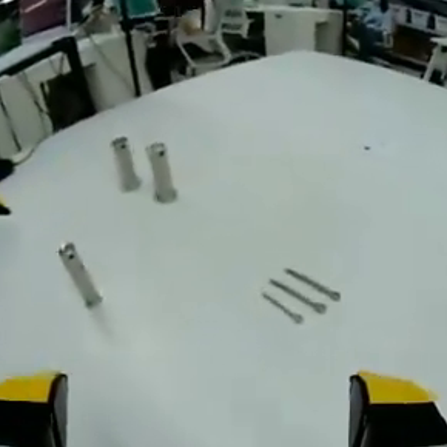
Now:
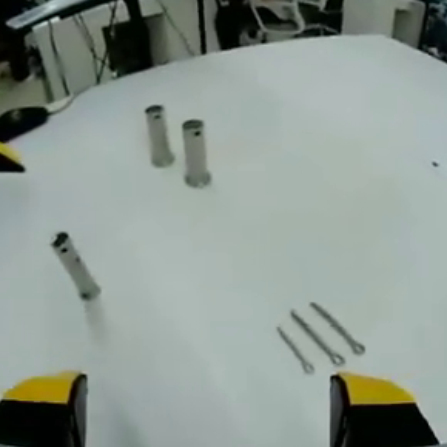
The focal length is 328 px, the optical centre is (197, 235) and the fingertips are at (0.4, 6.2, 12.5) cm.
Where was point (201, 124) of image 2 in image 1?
[163, 146]
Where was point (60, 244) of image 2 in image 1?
[67, 251]
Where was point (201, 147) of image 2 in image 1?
[165, 166]
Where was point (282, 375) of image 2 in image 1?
[273, 331]
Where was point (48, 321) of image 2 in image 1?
[58, 332]
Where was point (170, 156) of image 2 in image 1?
[137, 180]
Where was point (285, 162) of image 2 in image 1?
[238, 170]
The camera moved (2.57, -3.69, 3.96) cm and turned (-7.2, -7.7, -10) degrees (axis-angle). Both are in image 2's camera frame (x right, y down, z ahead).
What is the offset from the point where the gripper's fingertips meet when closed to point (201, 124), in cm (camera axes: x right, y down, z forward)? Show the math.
In image 1: (163, 146)
Lens distortion: small
With the camera's turn undone = (163, 146) rotated by (7.2, 7.7, 10) degrees = (227, 99)
Shift in x = 227 − 201 = 26 px
Pixels from centre = 227 − 197 = 30 px
Depth = (focal length × move right − pixels from centre × move ahead) / shift = (328 × 2.57 − 30 × 3.96) / 26 = (842.96 − 118.8) / 26 = 724.16 / 26 = 27.9 cm
Right of the camera ≈ 0.3 cm
Down from the camera ≈ -9.8 cm
Offset = (right, down, depth) − fingertips = (0.3, -9.8, 27.9) − (0.4, 6.2, 12.5) = (-0.1, -16.0, 15.4) cm
Would closing now pinch that exact spot? no
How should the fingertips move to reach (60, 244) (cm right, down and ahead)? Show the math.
In image 1: (67, 251)
Lens distortion: small
With the camera's turn undone = (67, 251) rotated by (7.2, 7.7, 10) degrees = (118, 192)
Shift in x = 118 − 60 = 58 px
Pixels from centre = 118 − 197 = -79 px
Depth = (focal length × move right − pixels from centre × move ahead) / shift = (328 × 2.57 − (-79) × 3.96) / 58 = (842.96 − (-312.84)) / 58 = 1155.8 / 58 = 19.9 cm
Right of the camera ≈ -8.9 cm
Down from the camera ≈ 0.6 cm
Offset = (right, down, depth) − fingertips = (-8.9, 0.6, 19.9) − (0.4, 6.2, 12.5) = (-9.3, -5.6, 7.4) cm
Would closing now pinch that exact spot? no
